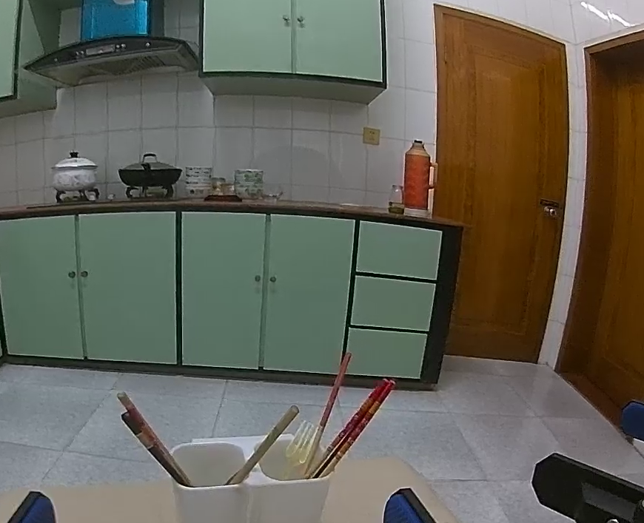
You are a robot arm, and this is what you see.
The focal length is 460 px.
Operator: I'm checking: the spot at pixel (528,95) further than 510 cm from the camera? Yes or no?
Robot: no
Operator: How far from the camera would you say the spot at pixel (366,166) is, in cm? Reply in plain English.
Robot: The spot at pixel (366,166) sits 237.1 cm from the camera.
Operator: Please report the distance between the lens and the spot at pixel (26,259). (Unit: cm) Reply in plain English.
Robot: Measured from the camera, the spot at pixel (26,259) is 176.1 cm away.
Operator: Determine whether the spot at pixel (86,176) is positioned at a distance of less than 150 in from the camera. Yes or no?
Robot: yes
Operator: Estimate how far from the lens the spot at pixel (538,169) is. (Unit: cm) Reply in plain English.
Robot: In camera coordinates, the spot at pixel (538,169) has a depth of 246.0 cm.
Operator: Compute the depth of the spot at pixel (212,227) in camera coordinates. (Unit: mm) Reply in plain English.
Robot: The spot at pixel (212,227) is at a depth of 1823 mm.
